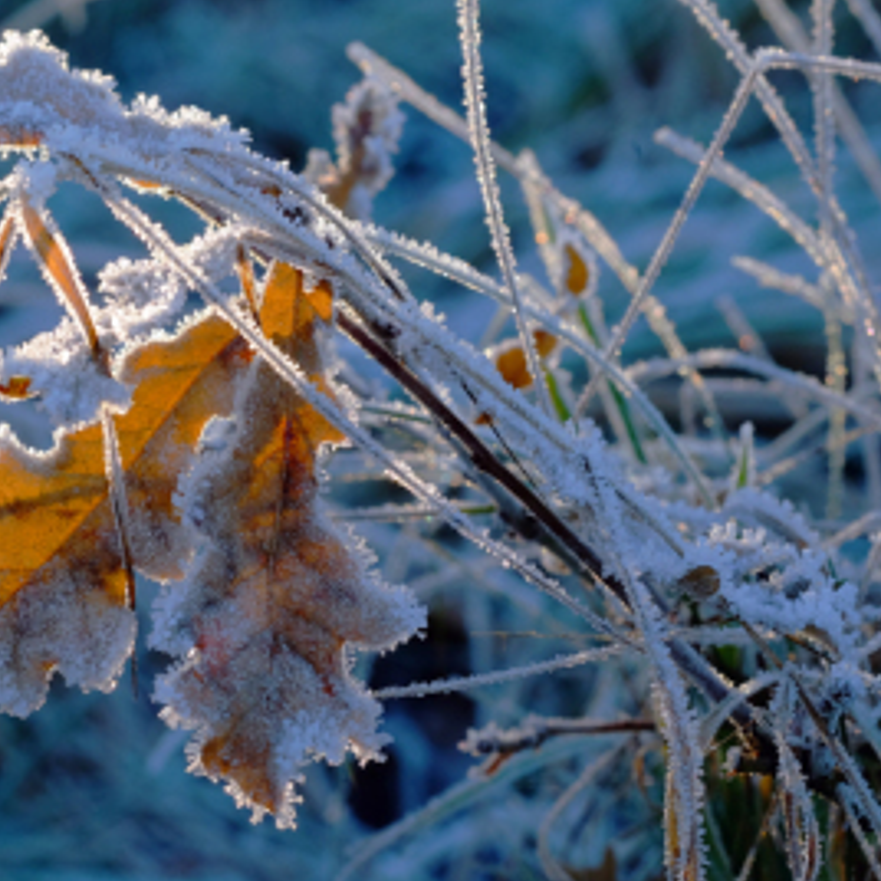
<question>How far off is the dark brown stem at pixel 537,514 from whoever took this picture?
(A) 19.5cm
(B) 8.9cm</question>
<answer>(A)</answer>
